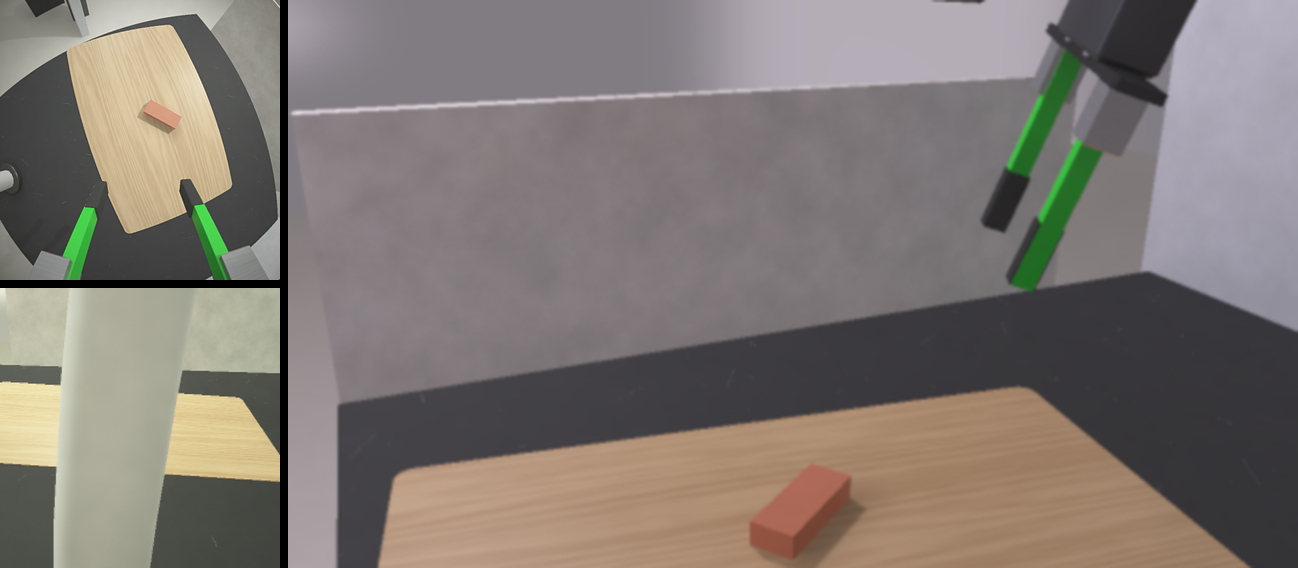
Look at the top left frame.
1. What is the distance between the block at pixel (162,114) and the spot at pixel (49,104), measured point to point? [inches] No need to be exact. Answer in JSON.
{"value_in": 11}
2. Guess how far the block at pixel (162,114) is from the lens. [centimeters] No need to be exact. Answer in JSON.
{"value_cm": 34}
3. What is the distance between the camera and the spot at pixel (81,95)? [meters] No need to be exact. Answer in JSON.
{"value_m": 0.34}
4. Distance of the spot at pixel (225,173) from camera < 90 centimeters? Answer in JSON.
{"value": true}
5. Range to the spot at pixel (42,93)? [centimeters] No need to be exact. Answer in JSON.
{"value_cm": 33}
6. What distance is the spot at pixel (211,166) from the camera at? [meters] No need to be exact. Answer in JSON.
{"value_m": 0.37}
